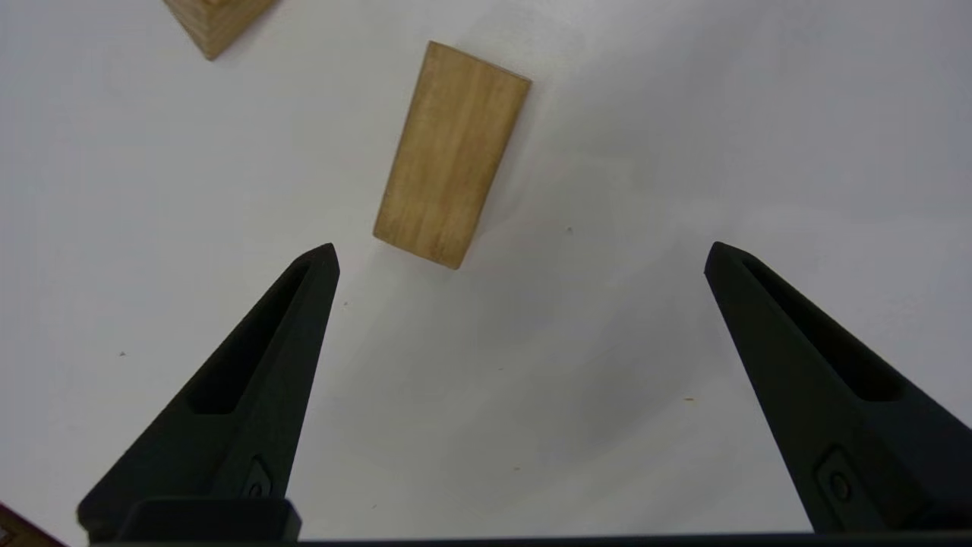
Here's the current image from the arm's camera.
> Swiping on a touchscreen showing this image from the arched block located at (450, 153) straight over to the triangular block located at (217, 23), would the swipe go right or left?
left
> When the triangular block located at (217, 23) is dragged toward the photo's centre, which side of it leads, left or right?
right
